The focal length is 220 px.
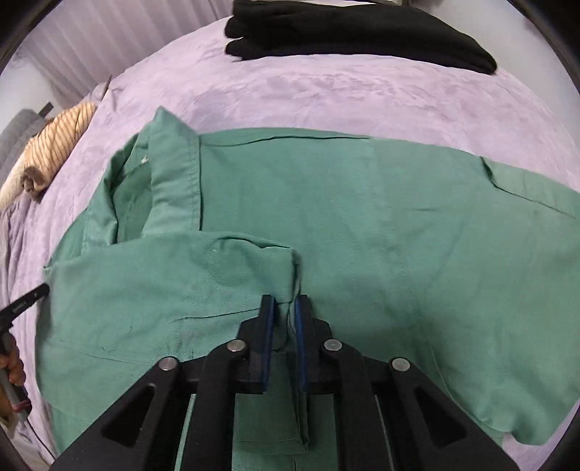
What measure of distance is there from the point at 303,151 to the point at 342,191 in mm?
43

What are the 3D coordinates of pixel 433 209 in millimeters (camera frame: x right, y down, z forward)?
(93, -22, 115)

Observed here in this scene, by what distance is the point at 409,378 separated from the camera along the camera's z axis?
0.056 meters

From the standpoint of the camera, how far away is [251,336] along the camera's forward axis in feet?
0.272

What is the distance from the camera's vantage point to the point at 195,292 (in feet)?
0.417

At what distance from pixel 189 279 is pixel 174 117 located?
157mm

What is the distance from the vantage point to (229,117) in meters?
0.188

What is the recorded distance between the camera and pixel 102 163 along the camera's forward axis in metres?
0.247

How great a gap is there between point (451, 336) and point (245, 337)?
0.357 feet

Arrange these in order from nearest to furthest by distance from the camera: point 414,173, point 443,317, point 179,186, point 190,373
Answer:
point 190,373 < point 443,317 < point 414,173 < point 179,186

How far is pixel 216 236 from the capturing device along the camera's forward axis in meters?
0.134

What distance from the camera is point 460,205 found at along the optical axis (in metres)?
0.111

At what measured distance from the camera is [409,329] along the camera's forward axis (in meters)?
0.099

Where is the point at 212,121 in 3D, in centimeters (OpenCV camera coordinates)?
(-7.4, -12.7, 19.3)

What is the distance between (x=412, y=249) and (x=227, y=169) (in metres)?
0.138

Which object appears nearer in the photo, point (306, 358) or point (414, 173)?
point (306, 358)

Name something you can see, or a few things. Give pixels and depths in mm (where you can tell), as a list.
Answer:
- green cotton shirt [362,225]: 122 mm
- lilac plush bedspread [326,90]: 175 mm
- black clothes [344,32]

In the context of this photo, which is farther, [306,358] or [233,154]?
[233,154]
